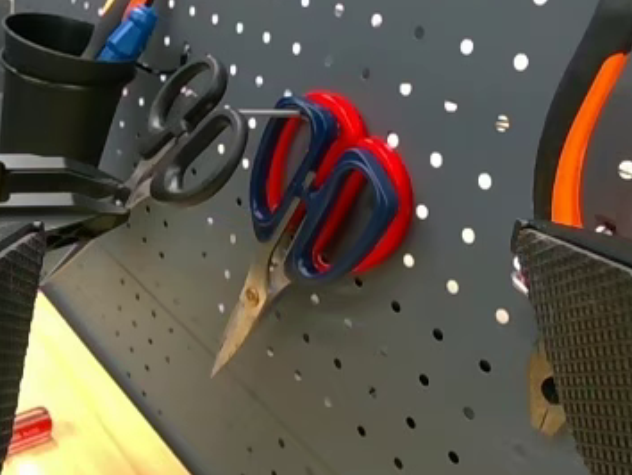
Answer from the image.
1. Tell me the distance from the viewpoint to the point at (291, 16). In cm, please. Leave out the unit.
33.6
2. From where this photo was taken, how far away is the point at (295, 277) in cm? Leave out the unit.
32.9
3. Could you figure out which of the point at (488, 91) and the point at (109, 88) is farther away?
point at (109, 88)
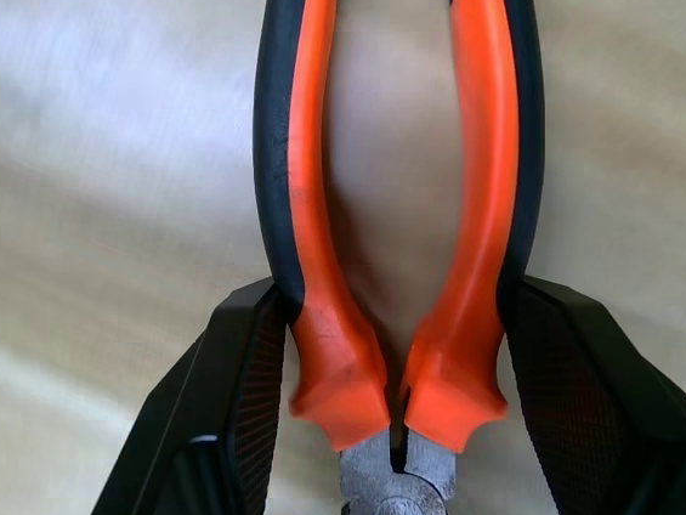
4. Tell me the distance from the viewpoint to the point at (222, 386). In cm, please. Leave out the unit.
6.3
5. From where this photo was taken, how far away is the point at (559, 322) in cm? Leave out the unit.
7.3
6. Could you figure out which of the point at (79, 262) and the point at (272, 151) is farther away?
point at (79, 262)
